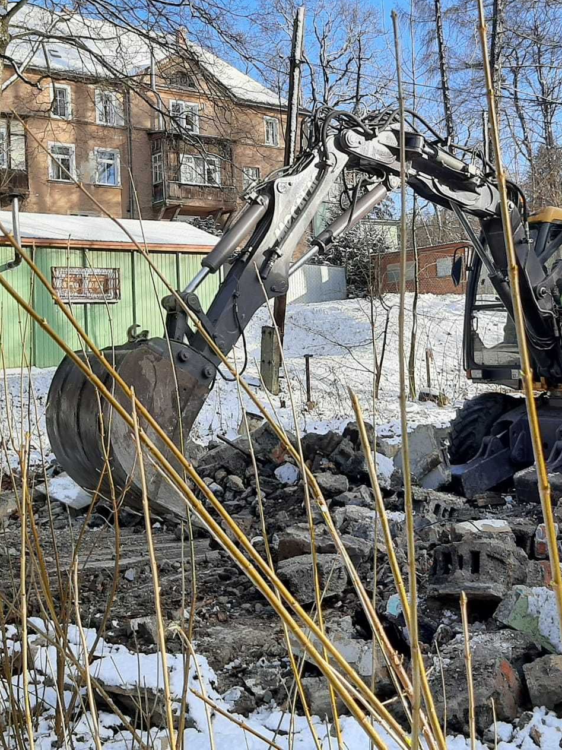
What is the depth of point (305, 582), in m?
4.39
